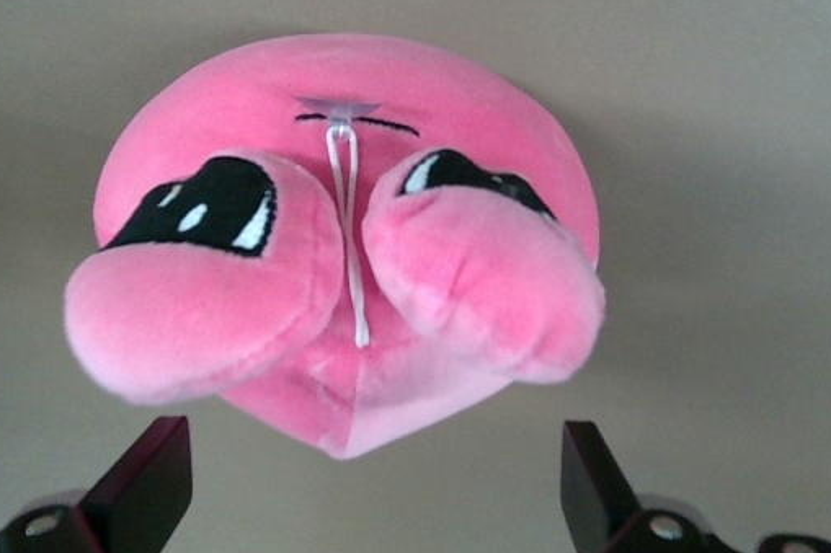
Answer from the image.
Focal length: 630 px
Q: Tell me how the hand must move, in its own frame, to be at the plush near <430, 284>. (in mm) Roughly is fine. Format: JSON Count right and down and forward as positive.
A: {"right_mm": 12, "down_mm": -47, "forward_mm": -29}
